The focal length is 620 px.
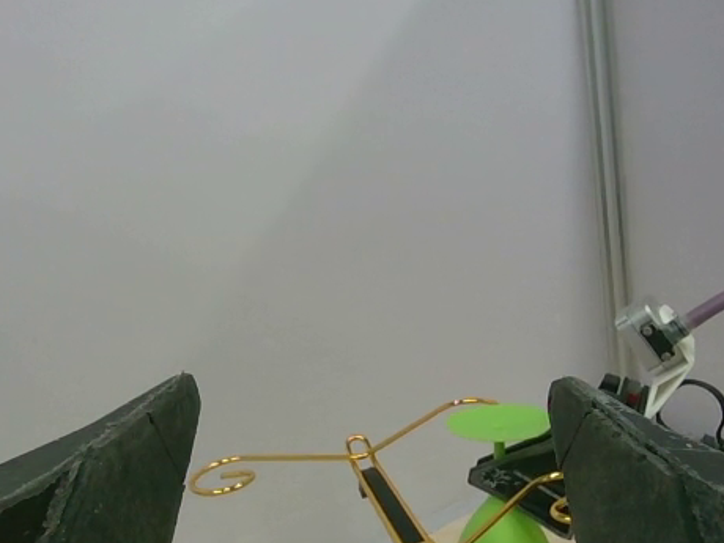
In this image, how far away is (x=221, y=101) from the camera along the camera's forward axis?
2.169 feet

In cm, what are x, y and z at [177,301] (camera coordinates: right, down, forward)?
(-19.7, 3.2, 65.6)

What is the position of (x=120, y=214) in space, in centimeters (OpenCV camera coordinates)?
(-24.2, -5.6, 62.3)

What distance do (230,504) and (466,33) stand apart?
650 millimetres

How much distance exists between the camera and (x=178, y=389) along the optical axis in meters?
0.136

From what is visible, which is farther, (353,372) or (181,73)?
(353,372)

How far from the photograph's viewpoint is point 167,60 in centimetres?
63.3

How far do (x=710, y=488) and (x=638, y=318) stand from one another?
0.312 metres

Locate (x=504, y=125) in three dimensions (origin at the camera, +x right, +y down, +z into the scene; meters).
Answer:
(0.193, -0.197, 0.842)

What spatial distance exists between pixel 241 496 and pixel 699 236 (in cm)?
67.9

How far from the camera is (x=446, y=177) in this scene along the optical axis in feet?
2.640

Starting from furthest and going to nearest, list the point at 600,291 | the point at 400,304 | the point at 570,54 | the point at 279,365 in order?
the point at 600,291
the point at 570,54
the point at 400,304
the point at 279,365

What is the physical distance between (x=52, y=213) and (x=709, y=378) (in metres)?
0.852

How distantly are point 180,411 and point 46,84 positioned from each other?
0.554 m

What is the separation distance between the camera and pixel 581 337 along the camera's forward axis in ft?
3.095

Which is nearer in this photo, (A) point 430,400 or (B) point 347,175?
(B) point 347,175

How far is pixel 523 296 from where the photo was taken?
881 mm

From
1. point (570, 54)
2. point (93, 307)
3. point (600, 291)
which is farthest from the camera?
point (600, 291)

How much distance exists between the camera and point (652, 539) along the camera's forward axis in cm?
9.1

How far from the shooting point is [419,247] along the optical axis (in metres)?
0.793

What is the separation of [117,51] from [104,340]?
0.935ft

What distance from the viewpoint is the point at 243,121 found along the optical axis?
26.54 inches

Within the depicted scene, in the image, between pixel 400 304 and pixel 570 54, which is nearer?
pixel 400 304
